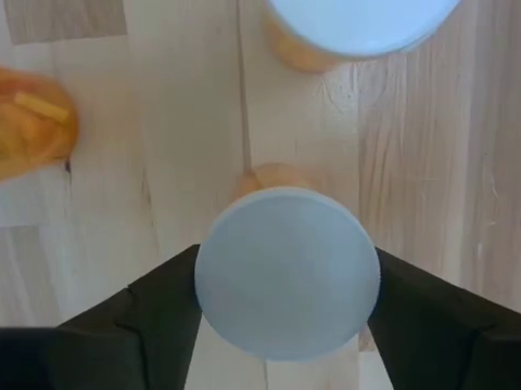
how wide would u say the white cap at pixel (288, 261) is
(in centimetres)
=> 4.3cm
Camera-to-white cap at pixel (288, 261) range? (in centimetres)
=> 8.3cm
